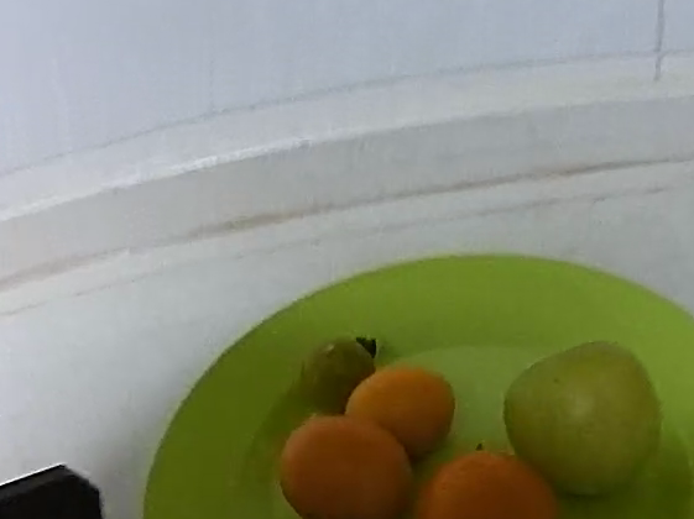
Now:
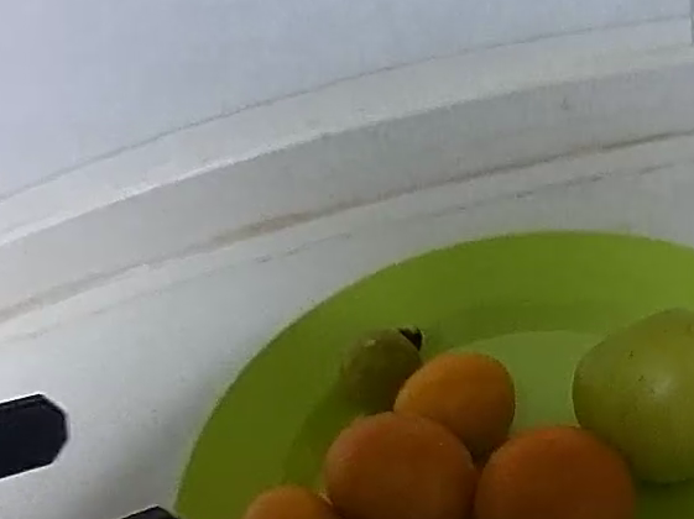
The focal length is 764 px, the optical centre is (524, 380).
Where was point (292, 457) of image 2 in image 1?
[253, 447]
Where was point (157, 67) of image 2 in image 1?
[151, 67]
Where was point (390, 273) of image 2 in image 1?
[352, 283]
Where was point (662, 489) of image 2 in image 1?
[578, 500]
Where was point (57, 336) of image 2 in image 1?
[40, 313]
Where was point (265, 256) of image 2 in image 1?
[239, 253]
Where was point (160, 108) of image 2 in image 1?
[150, 105]
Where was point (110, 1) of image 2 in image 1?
[111, 2]
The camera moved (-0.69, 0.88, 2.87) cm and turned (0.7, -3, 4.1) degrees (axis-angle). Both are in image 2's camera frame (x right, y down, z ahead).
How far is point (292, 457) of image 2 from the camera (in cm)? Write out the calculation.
Same point in image 1: (253, 447)
Lens distortion: too large to triangulate
Depth by eye ~ 24.3 cm
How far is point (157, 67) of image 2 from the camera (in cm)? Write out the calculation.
Same point in image 1: (151, 67)
Lens distortion: too large to triangulate
Depth by eye ~ 31.8 cm
